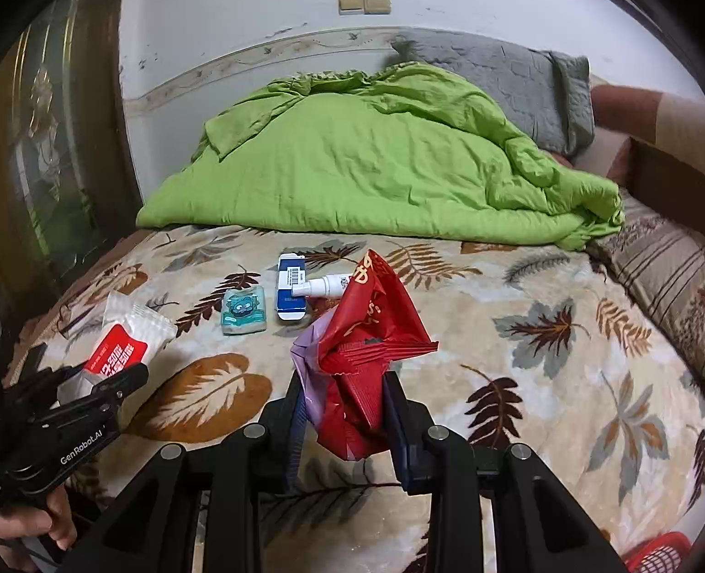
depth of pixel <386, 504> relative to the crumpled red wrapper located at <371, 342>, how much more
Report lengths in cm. 3.5 cm
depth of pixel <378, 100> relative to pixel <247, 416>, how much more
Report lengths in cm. 46.9 cm
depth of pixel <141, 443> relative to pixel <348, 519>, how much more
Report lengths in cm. 3.1 cm
